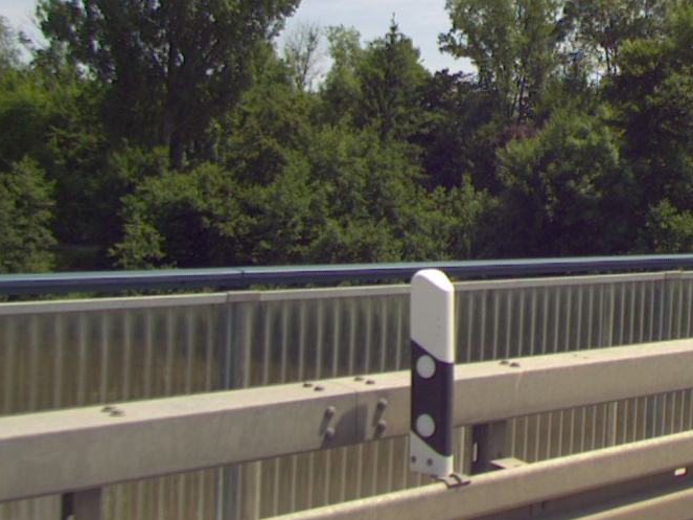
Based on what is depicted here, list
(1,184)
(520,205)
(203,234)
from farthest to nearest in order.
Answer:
(1,184) > (203,234) > (520,205)

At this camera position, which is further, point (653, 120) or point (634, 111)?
point (653, 120)

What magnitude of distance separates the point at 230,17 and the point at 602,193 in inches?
1366

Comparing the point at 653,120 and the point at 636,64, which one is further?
the point at 653,120

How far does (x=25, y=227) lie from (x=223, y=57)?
19.0 meters

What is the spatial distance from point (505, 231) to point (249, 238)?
17.2 meters

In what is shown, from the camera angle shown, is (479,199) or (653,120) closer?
(653,120)

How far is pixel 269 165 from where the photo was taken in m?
74.3

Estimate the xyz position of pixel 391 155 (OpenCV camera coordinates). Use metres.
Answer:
(3.48, -7.62, 77.96)

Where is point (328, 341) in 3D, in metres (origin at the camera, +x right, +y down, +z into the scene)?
(-0.98, 4.87, 65.86)

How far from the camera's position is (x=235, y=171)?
242 ft

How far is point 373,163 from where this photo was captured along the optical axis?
68.5m

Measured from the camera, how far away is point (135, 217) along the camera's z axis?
68431 mm

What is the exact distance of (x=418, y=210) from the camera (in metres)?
66.8

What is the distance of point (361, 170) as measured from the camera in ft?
221

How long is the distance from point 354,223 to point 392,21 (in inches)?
827

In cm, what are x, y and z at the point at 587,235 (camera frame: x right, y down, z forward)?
(1553, -146, 6512)

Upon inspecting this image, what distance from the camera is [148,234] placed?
71.9 meters

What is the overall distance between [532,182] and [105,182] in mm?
32265

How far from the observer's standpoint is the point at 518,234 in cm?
6639

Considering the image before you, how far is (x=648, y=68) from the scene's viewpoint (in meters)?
60.6

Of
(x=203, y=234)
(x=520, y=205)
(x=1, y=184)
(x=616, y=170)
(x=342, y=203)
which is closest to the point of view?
(x=616, y=170)

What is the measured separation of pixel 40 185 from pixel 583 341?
77162 mm
